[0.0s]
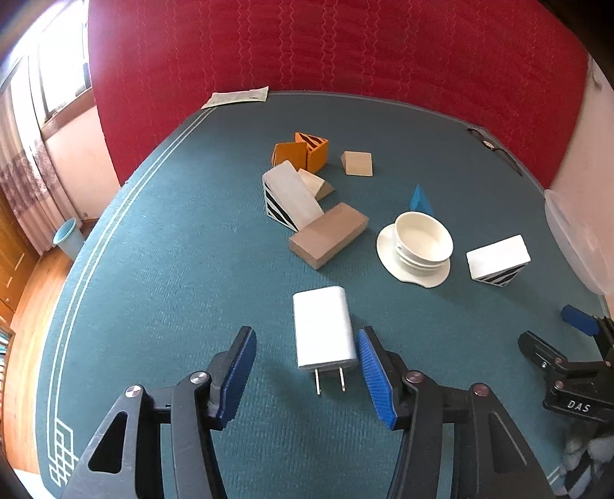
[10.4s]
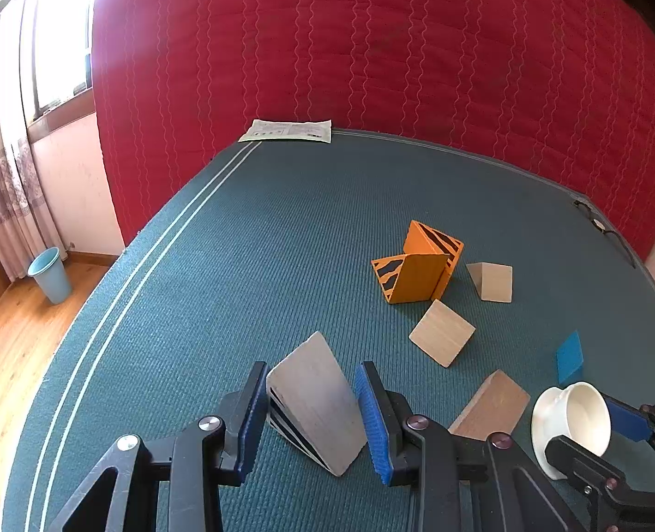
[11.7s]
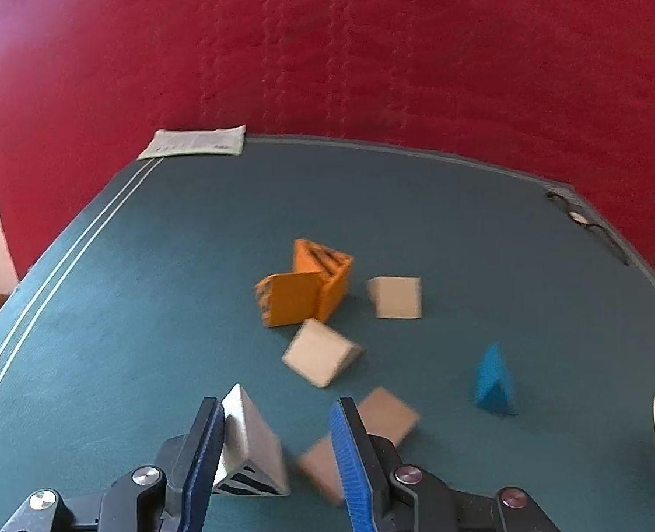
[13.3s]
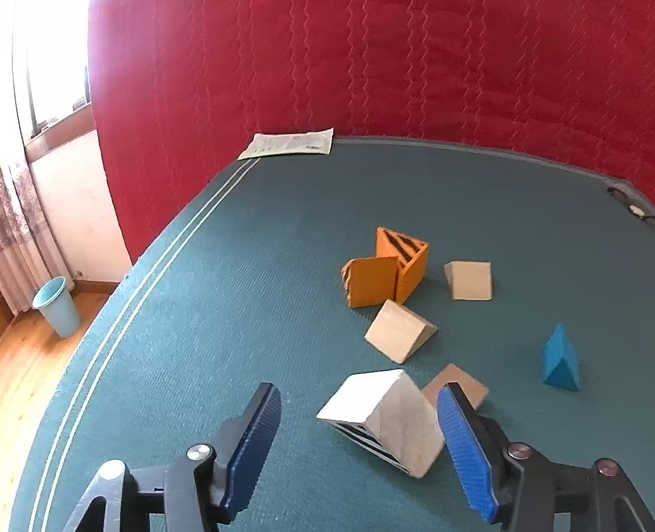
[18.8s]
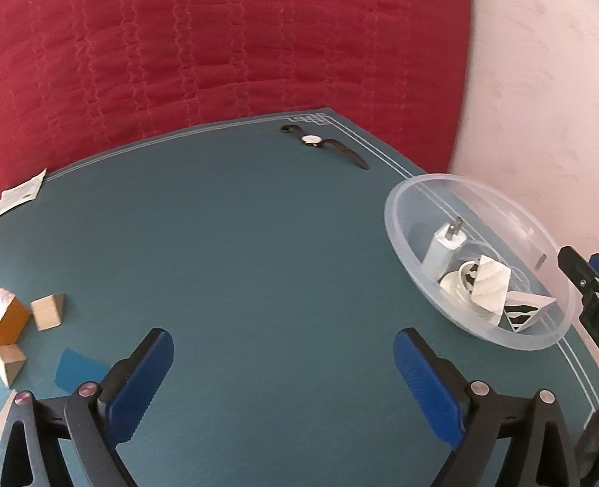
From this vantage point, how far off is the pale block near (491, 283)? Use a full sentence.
In this image, the depth of the pale block near (491, 283) is roughly 6.4 in.

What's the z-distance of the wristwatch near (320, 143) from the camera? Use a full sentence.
The camera is separated from the wristwatch near (320, 143) by 15.5 in.

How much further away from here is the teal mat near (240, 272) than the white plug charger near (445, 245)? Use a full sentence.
From the camera, the teal mat near (240, 272) is more distant than the white plug charger near (445, 245) by 1.2 in.

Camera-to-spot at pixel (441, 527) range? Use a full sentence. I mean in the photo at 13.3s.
The range from the camera to the spot at pixel (441, 527) is 3.9 in.

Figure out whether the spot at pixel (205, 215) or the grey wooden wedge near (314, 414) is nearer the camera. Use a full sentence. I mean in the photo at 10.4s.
For the grey wooden wedge near (314, 414) versus the spot at pixel (205, 215), closer to the camera is the grey wooden wedge near (314, 414).

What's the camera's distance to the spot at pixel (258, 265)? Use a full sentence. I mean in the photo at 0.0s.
The distance between the lens and the spot at pixel (258, 265) is 6.5 in.

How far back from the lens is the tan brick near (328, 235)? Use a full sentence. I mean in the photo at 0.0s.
Seen from the camera, the tan brick near (328, 235) lies at a depth of 6.6 in.

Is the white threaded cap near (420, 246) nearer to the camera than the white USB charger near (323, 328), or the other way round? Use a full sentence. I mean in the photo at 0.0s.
For the white USB charger near (323, 328) versus the white threaded cap near (420, 246), closer to the camera is the white USB charger.

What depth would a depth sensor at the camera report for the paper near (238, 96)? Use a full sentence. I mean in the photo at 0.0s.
The camera is separated from the paper near (238, 96) by 15.8 in.

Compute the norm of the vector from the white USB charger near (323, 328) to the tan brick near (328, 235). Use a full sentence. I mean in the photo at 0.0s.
The vector from the white USB charger near (323, 328) to the tan brick near (328, 235) has a length of 3.2 in.

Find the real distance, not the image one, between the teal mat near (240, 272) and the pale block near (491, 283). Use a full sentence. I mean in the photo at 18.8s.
The actual distance between the teal mat near (240, 272) and the pale block near (491, 283) is close to 7.7 in.

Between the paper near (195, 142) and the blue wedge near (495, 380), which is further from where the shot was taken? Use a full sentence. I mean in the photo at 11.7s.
Checking the blue wedge near (495, 380) against the paper near (195, 142), the farther from the camera turns out to be the paper.

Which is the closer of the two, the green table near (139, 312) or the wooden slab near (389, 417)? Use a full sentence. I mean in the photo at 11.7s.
Between the green table near (139, 312) and the wooden slab near (389, 417), the one more in the foreground is the wooden slab.

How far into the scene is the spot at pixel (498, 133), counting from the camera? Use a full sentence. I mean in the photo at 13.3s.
Along the camera's viewing axis, the spot at pixel (498, 133) is 19.1 in out.

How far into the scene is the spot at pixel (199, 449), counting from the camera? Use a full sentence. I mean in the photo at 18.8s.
The spot at pixel (199, 449) has a depth from the camera of 4.7 in.

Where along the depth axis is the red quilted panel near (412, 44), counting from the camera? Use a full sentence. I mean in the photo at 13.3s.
As far as I can tell, the red quilted panel near (412, 44) is 17.1 in from the camera.

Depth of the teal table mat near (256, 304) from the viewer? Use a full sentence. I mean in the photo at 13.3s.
The camera's distance to the teal table mat near (256, 304) comes out to 8.8 in.

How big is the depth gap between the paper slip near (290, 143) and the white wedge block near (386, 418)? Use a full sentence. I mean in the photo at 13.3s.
How much farther the paper slip near (290, 143) is than the white wedge block near (386, 418) from the camera: 15.2 in.

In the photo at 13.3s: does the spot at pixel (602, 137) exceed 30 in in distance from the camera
no

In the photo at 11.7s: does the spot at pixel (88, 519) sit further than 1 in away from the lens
yes

